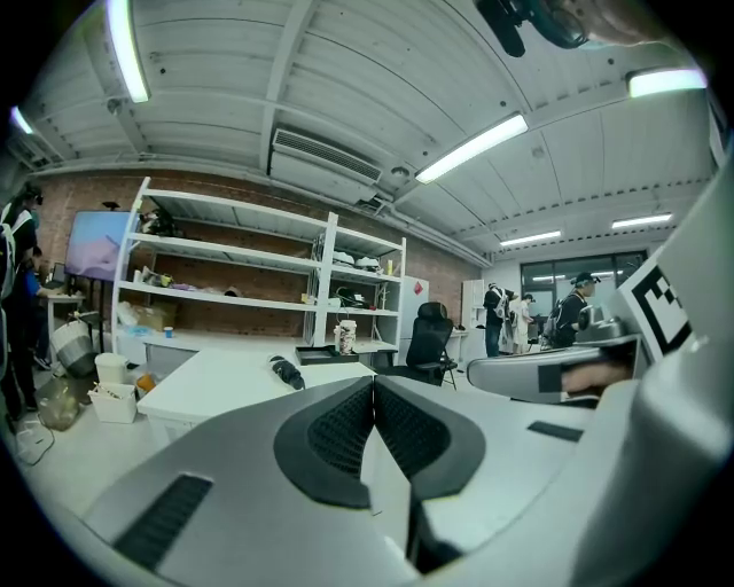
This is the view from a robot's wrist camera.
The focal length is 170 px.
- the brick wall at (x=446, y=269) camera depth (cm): 373.8
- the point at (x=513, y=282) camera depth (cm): 403.9
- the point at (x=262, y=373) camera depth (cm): 58.3
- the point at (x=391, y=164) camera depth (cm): 194.4
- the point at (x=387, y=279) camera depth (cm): 202.2
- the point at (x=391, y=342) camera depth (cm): 214.8
